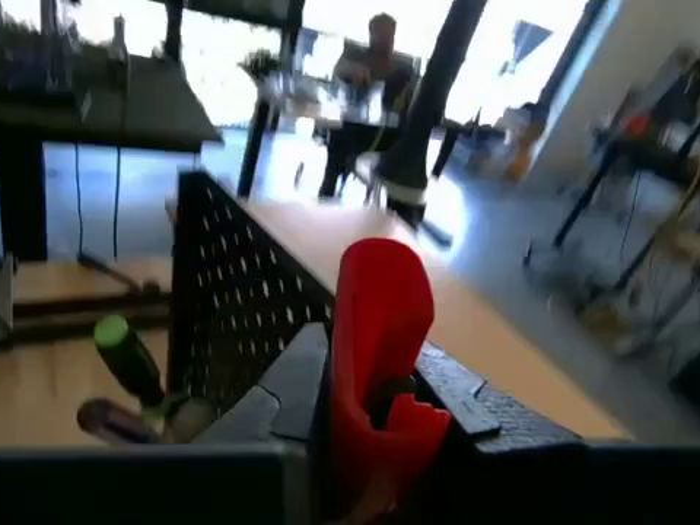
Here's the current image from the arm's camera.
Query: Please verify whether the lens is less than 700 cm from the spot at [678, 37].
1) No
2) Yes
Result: 2
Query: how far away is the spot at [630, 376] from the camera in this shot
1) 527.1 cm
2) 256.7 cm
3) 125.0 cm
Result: 2
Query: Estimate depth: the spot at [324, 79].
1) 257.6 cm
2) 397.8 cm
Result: 1
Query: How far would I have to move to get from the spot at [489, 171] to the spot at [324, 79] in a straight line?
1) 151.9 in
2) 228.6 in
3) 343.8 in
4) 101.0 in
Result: 4
